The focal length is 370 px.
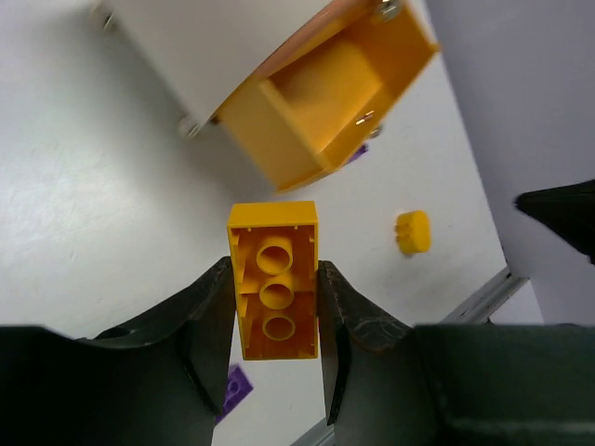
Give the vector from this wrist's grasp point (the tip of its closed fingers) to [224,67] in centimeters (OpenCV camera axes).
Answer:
(-3.8, -12.1, 8.9)

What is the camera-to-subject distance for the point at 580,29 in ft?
1.927

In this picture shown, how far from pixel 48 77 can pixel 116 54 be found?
6.7 centimetres

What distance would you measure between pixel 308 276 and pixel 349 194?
378 millimetres

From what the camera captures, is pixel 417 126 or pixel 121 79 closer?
pixel 121 79

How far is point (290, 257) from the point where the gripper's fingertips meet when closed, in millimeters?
19

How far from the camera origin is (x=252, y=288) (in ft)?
0.464

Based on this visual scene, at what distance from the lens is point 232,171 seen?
41.0cm

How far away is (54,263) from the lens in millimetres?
303

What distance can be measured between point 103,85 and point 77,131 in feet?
0.178

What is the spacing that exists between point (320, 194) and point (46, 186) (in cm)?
29.9

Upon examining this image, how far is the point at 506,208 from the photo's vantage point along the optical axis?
0.754 m

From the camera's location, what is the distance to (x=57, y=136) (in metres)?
0.317

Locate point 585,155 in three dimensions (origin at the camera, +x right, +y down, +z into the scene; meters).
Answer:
(0.515, -0.124, 0.630)

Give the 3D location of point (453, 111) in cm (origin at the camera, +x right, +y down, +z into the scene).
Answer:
(31.4, -22.3, 69.9)

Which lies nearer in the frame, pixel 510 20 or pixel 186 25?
pixel 186 25

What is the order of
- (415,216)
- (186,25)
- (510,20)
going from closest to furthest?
(186,25), (415,216), (510,20)

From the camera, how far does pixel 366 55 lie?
40.8 cm

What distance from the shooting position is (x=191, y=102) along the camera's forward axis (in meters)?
0.290

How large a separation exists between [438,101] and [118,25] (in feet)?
1.791

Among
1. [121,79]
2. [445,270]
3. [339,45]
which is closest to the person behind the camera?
[121,79]

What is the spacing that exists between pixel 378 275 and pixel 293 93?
0.288m

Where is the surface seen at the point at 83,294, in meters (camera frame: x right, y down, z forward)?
(-0.179, 0.058, 0.312)

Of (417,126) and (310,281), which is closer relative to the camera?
(310,281)

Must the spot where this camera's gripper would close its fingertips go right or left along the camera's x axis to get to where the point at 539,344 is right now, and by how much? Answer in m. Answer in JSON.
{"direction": "right", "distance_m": 0.028}

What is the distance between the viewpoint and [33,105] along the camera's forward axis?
1.017ft

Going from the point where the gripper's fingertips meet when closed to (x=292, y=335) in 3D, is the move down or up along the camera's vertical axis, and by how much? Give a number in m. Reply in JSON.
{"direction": "down", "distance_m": 0.028}
